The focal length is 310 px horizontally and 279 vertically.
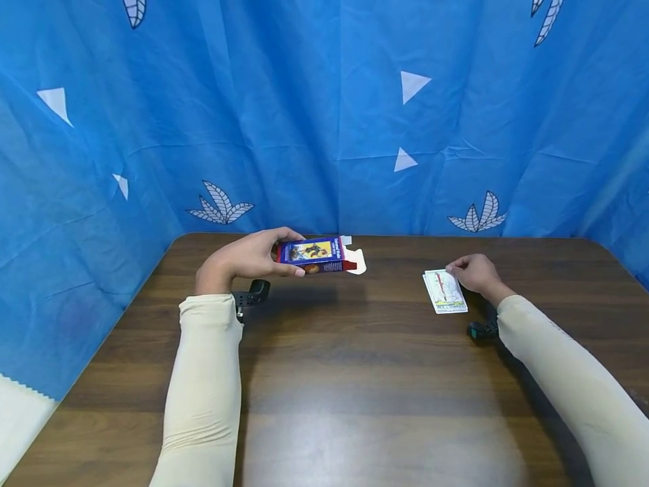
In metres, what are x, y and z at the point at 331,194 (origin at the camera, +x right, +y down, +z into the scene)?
(0.015, -0.114, 0.653)

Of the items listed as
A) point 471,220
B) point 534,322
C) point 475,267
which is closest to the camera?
point 534,322

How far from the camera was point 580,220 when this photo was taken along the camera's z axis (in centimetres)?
67.3

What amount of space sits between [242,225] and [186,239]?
134 mm

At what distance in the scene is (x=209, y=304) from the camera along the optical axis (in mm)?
391

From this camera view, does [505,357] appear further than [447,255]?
No

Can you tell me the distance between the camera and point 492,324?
0.47 m

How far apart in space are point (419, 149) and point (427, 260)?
26.1cm

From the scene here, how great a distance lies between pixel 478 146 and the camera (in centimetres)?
56.2

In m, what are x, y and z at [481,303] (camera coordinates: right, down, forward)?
(0.291, 0.123, 0.553)

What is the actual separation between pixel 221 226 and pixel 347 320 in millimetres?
395

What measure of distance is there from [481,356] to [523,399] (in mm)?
81

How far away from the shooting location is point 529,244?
69.7 centimetres

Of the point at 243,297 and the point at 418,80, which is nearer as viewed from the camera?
the point at 243,297

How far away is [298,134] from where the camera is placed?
0.58 metres

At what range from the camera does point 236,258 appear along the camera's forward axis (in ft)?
1.38

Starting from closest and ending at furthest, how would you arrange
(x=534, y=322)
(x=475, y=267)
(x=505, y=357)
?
1. (x=534, y=322)
2. (x=505, y=357)
3. (x=475, y=267)

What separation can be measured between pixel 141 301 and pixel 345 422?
436 millimetres

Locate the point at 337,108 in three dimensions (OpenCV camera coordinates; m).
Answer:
(0.022, -0.248, 0.514)

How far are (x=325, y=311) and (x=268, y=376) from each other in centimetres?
15.2

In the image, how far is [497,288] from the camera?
48.7cm

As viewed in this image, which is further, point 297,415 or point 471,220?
point 471,220

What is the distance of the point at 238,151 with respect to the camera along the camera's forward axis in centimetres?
61.0
